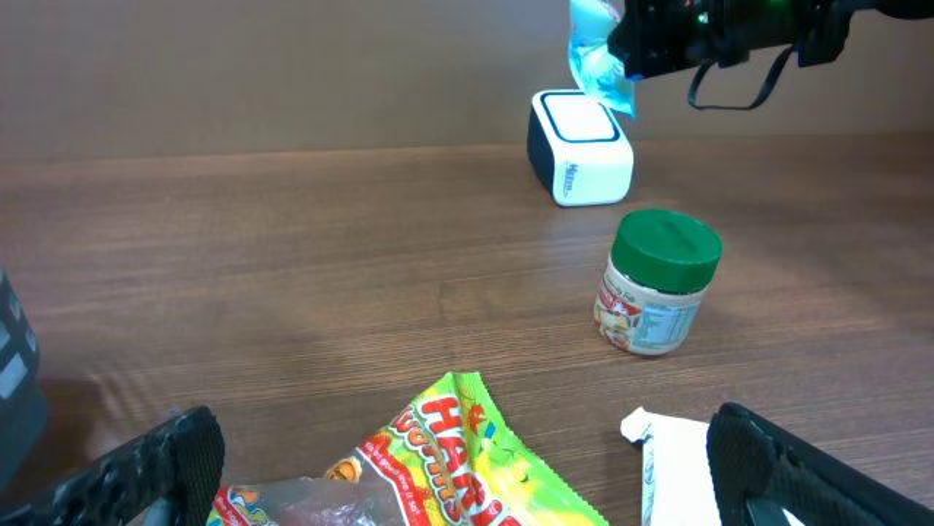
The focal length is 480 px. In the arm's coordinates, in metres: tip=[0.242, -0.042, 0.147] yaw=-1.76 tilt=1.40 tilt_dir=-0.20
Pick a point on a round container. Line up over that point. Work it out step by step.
Round container: pixel (666, 253)
Going straight down, the gripper lands: below the picture
Error right in the picture ≈ 0.127 m
Error up in the picture ≈ 0.184 m
Picture right, in the arm's axes = (cos(yaw), sin(yaw)) = (cos(-1.76), sin(-1.76)) = (-0.188, -0.982)
Picture up, in the arm's axes = (-sin(yaw), cos(yaw)) = (0.982, -0.188)
Move = error right * picture right + error up * picture up = 0.127 * (-0.188, -0.982) + 0.184 * (0.982, -0.188) = (0.157, -0.159) m
Target = tip + move = (0.242, -0.042) + (0.157, -0.159) = (0.399, -0.201) m
Distance to move = sqrt(0.157^2 + (-0.159)^2) = 0.223 m
Lined up before the move (within 0.02 m)? 0.223 >= 0.02, so no
